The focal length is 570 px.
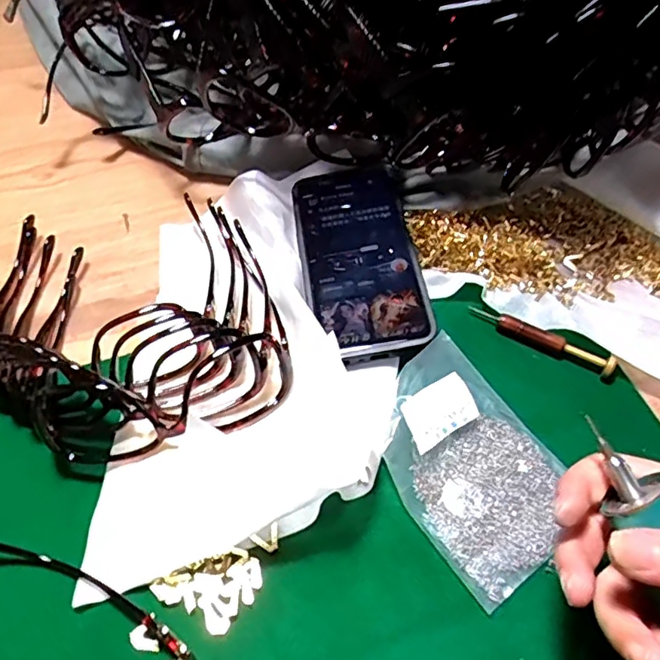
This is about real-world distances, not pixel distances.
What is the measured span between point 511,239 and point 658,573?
0.890 feet

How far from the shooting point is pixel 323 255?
39.9cm

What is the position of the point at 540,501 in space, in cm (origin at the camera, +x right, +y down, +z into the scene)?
(11.8, 9.6, 31.7)

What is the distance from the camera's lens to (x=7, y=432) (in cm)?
33.2

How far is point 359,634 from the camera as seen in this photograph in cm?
27.6

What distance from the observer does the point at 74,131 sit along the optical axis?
0.506m

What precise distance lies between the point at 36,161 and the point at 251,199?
203mm

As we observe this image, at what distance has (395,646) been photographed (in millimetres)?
274

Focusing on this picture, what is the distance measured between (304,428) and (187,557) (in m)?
0.089

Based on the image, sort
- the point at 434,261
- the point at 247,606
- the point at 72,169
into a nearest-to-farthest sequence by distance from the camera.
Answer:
the point at 247,606 < the point at 434,261 < the point at 72,169

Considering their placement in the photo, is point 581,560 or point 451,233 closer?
point 581,560

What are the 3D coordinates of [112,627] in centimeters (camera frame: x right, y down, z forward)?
(-10.4, 14.3, 27.2)

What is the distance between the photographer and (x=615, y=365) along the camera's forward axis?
36.2 centimetres

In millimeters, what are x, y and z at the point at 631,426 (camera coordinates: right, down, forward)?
(189, 60, 354)

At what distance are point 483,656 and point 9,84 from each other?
1.980 feet

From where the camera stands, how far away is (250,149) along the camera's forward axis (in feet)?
1.456

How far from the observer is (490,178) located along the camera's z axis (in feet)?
1.311

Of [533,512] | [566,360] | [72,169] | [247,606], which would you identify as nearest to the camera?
[247,606]

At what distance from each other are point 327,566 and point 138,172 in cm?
35.0

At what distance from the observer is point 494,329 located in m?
0.386

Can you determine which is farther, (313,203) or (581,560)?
(313,203)

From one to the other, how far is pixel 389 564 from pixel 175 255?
0.790ft

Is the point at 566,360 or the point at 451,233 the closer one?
the point at 566,360
